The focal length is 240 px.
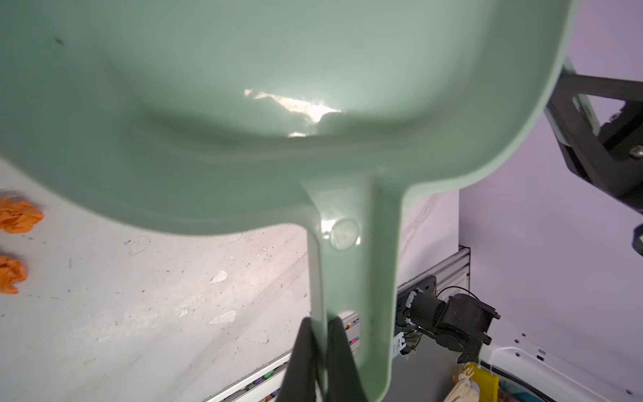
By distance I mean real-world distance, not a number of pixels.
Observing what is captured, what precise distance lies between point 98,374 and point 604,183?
16.49 inches

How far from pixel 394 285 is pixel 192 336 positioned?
0.881 feet

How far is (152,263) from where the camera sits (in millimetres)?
238

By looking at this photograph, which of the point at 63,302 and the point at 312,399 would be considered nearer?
the point at 312,399

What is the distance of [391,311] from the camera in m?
0.09

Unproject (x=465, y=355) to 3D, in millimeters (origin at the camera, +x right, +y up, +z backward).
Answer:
(232, -233, -400)

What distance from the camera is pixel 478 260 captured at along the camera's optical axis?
0.71 m

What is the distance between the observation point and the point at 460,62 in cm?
7.1

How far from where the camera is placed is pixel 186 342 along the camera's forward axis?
262mm

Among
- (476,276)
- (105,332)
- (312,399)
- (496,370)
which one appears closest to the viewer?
(312,399)

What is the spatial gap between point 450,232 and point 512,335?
27.9cm

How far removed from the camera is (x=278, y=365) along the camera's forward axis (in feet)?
1.11

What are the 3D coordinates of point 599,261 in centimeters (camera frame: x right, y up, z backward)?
(59.5, -12.0, -52.1)

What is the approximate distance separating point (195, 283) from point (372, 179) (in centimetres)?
25.9

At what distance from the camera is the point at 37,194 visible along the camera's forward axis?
18.8cm

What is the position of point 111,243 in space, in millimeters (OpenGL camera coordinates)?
(-185, -35, -218)

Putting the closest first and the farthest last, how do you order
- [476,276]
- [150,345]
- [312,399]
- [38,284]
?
[312,399] → [38,284] → [150,345] → [476,276]

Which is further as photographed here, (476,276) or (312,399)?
(476,276)

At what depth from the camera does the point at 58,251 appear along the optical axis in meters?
0.20

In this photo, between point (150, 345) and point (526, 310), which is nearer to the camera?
point (150, 345)

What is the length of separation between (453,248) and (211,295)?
1.994 ft

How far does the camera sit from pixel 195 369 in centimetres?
27.1

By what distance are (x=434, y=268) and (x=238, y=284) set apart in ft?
1.59
